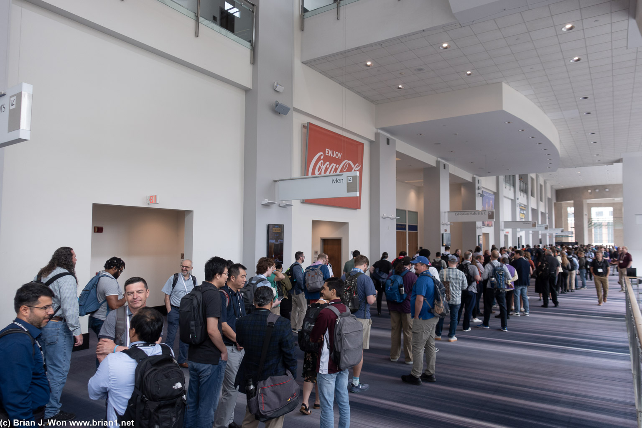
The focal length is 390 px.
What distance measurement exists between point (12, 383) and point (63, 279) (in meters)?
1.77

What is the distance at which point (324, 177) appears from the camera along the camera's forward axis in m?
7.19

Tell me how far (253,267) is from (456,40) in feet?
21.3

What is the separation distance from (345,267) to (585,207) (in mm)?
42997

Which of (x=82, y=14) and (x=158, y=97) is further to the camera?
(x=158, y=97)

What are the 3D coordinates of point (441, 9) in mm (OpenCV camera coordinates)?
(2363, -4015, 7594)

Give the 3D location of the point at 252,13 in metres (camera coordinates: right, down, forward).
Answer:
(-1.48, -4.35, 8.39)

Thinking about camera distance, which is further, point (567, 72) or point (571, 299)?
point (571, 299)

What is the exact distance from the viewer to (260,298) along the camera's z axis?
271 cm

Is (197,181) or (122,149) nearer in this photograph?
(122,149)

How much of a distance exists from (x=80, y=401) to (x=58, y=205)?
284 cm

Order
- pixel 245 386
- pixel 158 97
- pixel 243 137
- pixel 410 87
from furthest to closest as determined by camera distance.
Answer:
1. pixel 410 87
2. pixel 243 137
3. pixel 158 97
4. pixel 245 386

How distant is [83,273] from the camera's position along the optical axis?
571 centimetres

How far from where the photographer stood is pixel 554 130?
14461mm

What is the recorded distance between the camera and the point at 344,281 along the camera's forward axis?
5.71 metres

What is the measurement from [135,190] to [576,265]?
1370 cm

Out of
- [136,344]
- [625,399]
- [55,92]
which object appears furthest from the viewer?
[55,92]

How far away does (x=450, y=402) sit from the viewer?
4.06 meters

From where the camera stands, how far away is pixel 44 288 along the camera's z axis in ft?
7.36

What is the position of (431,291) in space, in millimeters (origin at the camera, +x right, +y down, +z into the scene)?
(1297, 913, 4547)

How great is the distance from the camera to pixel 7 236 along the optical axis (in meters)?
4.94

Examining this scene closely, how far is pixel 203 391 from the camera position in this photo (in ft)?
9.55

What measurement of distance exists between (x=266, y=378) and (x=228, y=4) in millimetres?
7817
